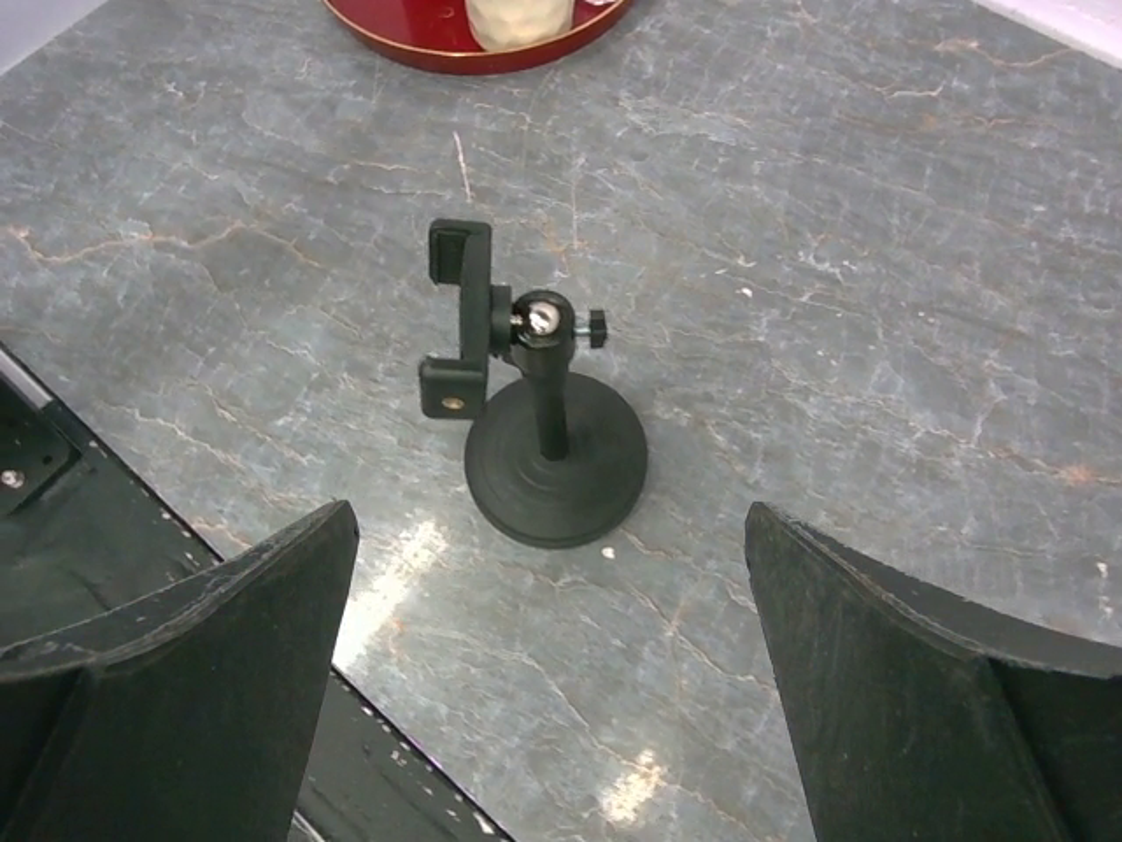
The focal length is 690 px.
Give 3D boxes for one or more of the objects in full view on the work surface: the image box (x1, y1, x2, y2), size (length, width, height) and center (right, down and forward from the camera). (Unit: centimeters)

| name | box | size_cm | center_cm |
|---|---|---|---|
| black phone holder stand | [419, 219, 649, 549] | [10.8, 10.0, 19.3] | [-0.4, -0.6, 33.8] |

